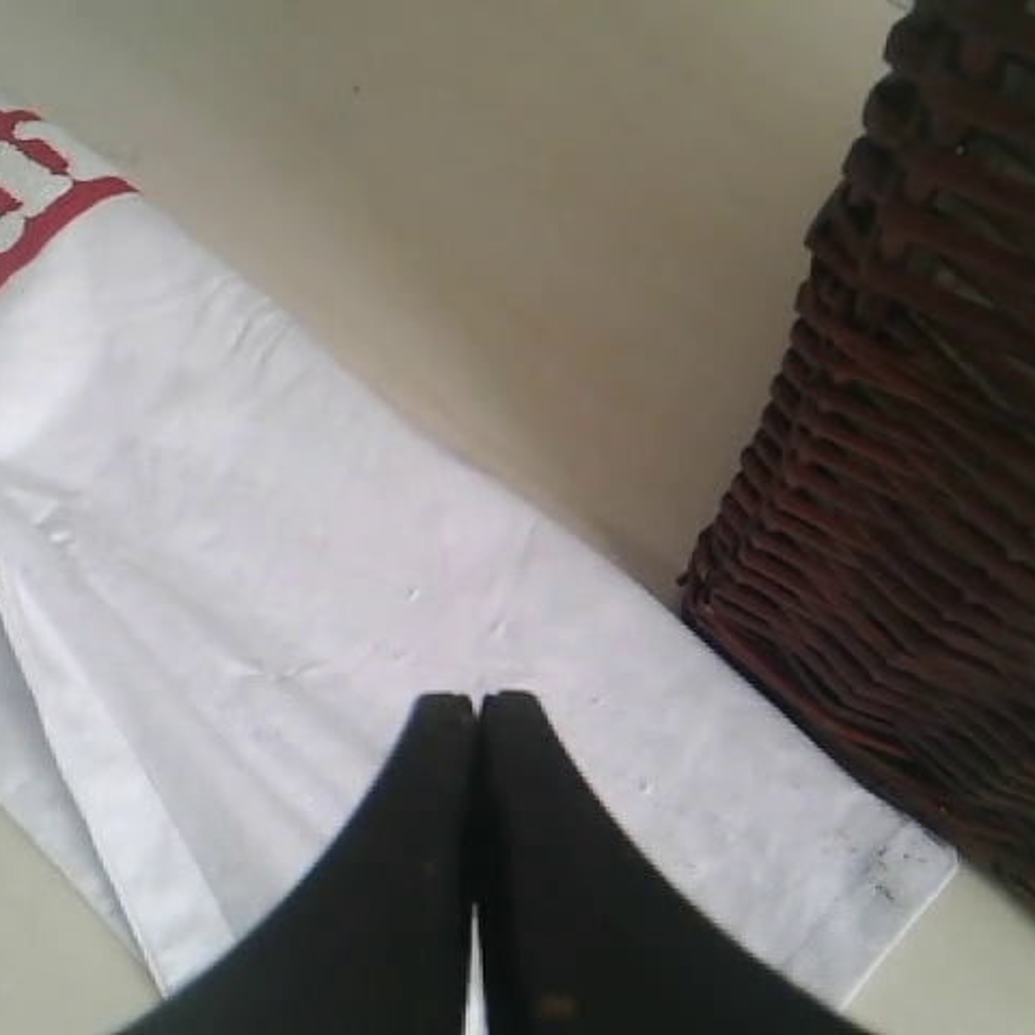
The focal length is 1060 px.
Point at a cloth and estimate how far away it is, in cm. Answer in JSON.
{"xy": [158, 566], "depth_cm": 39.1}
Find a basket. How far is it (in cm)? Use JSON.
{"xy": [930, 555], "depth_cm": 24.2}
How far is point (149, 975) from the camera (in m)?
0.34
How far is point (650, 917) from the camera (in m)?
0.07
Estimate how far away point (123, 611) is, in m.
0.38
